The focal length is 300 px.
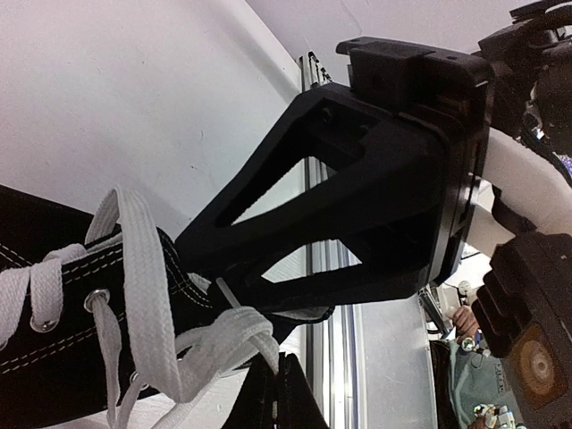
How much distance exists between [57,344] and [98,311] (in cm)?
1.7

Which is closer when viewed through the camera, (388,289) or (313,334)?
(388,289)

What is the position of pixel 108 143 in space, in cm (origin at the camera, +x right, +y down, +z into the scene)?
(-9.6, -3.7, 15.2)

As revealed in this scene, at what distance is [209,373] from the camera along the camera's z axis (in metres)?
0.066

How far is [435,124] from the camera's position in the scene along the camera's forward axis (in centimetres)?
7.8

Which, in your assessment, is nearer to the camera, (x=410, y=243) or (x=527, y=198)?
(x=527, y=198)

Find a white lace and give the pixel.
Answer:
(143,268)

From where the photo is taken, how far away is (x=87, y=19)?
0.156 metres

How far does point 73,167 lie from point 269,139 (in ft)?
0.334

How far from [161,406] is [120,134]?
0.150m

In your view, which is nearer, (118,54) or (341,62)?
(118,54)

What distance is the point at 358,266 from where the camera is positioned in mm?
111

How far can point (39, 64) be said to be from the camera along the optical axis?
120mm

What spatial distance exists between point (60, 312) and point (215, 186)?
6.45 inches

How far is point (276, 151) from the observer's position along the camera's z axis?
10.6 centimetres

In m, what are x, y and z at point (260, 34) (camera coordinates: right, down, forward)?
(-0.029, -0.284, 0.440)

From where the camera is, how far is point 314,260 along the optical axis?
297 millimetres

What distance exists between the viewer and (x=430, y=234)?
0.322 ft
